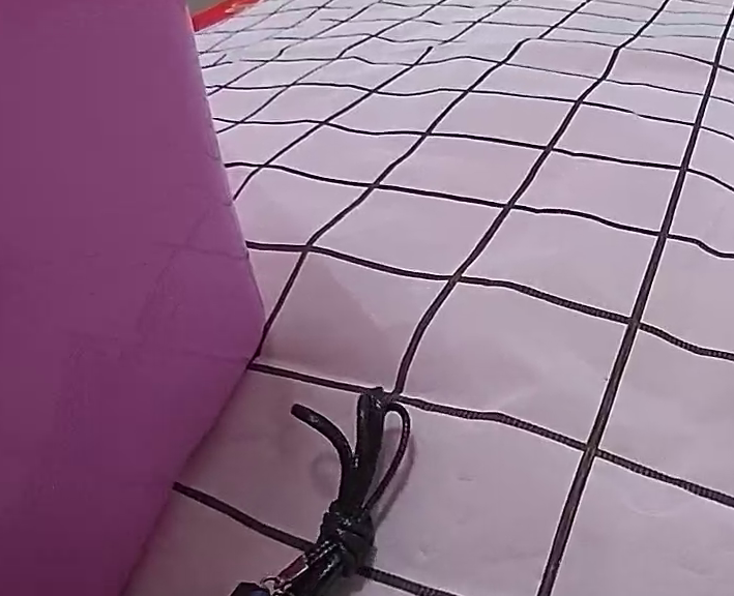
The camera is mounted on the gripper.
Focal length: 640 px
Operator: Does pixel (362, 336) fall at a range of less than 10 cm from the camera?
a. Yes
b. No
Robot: b.
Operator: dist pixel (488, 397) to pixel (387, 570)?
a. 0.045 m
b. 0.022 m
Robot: a.
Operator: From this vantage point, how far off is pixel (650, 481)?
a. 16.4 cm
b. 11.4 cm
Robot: b.
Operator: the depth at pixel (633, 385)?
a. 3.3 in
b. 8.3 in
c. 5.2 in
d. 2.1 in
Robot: c.
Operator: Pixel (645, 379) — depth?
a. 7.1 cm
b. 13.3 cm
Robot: b.
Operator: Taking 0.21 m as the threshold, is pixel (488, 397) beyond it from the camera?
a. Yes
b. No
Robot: b.
